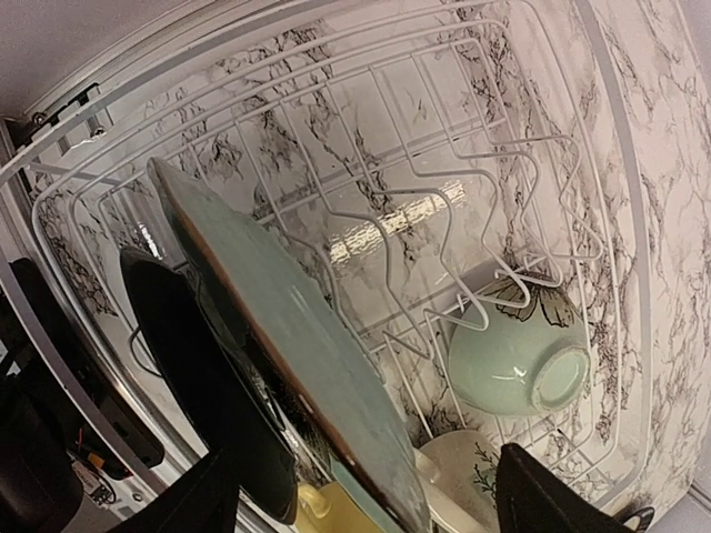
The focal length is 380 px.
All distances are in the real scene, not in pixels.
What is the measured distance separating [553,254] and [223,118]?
280mm

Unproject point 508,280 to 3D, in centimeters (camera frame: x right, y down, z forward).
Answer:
(10.3, 0.4, 25.4)

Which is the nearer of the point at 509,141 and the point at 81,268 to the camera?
the point at 81,268

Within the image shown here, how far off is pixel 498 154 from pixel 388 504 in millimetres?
259

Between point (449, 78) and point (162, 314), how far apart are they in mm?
239

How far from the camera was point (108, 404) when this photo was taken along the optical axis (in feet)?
0.776

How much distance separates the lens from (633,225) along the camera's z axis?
313 mm

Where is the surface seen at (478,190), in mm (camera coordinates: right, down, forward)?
(86, -62, 267)

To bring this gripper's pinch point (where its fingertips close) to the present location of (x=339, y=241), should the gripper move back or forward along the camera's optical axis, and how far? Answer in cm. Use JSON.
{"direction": "forward", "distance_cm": 16.1}

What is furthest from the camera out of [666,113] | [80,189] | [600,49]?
[666,113]

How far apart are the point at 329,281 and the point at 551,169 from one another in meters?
0.203

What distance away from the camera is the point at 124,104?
0.669 feet

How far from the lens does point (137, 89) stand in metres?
0.204

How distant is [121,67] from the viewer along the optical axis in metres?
0.205

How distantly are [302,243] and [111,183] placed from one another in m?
0.141

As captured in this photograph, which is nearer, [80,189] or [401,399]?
[80,189]

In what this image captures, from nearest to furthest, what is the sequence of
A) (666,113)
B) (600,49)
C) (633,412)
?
1. (600,49)
2. (666,113)
3. (633,412)

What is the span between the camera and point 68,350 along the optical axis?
217 mm

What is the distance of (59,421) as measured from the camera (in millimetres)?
176

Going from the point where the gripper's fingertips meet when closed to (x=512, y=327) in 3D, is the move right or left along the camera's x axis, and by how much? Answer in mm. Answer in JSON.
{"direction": "right", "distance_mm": 96}

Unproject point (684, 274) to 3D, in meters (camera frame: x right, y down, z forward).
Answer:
(0.410, 0.001, 0.356)

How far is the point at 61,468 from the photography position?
139 millimetres

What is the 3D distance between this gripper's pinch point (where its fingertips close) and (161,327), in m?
0.080

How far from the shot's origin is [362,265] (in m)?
0.262

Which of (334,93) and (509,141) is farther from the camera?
(509,141)

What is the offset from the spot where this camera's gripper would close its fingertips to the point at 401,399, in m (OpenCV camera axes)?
(0.031, 0.050, 0.203)

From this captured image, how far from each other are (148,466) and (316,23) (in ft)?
1.216
